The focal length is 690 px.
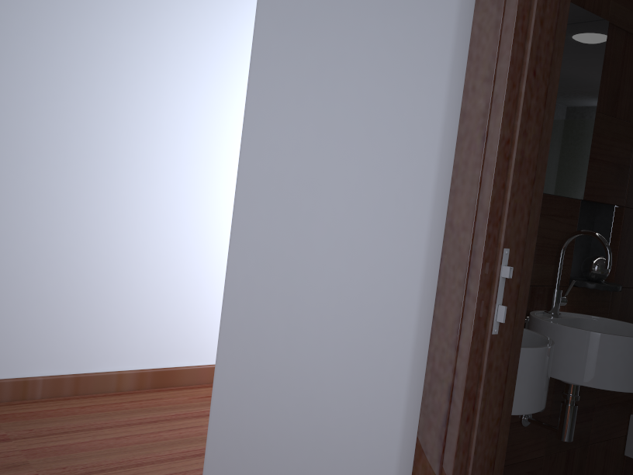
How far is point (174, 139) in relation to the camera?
146 inches

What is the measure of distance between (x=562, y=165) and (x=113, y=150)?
220cm

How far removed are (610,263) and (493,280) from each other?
1318 millimetres

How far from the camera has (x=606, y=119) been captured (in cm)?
253

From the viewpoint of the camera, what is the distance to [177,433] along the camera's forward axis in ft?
10.4

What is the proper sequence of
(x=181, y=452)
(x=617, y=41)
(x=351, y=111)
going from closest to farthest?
1. (x=351, y=111)
2. (x=617, y=41)
3. (x=181, y=452)

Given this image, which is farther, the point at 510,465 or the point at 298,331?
the point at 510,465

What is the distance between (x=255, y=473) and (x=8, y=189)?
7.28 feet

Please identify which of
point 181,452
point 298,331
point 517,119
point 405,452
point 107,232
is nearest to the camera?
point 517,119

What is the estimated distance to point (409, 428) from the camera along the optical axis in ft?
4.02

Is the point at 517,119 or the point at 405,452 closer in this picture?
the point at 517,119

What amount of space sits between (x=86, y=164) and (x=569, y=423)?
2491 mm

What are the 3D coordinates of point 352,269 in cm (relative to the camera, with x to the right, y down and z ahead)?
(7, 6, 137)

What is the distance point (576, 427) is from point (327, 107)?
186 centimetres

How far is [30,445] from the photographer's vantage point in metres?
2.84

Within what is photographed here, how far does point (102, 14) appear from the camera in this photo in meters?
3.38

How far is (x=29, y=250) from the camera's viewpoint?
3305 millimetres

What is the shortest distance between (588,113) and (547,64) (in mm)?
1482

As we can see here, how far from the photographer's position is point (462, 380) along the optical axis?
42.5 inches

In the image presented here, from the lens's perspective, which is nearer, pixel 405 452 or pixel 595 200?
pixel 405 452

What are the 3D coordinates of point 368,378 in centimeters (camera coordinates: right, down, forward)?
(10, 27, 131)

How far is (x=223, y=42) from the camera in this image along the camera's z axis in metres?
3.82

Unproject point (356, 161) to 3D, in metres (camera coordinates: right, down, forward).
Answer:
(0.08, -0.15, 1.37)
